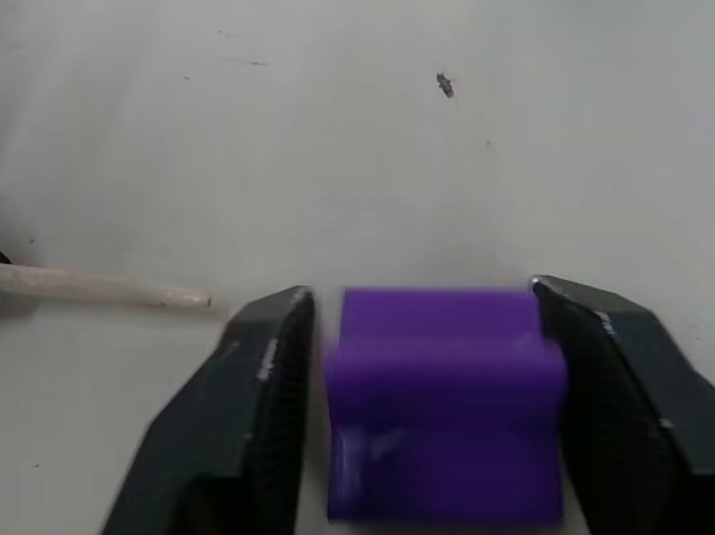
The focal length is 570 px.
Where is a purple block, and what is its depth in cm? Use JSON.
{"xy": [443, 403], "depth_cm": 7.6}
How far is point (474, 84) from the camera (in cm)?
12.7
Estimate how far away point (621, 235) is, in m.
0.107
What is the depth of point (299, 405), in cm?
8.1
